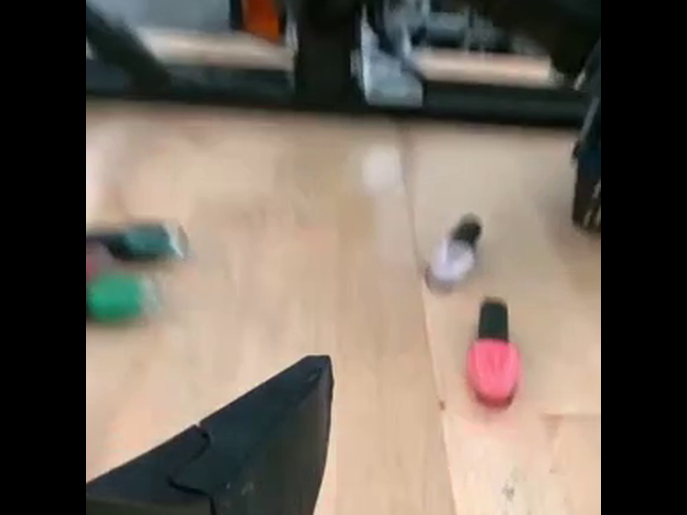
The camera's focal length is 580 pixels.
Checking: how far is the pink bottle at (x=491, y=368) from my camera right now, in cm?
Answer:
26.8 centimetres
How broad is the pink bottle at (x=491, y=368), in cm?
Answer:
2.5 centimetres
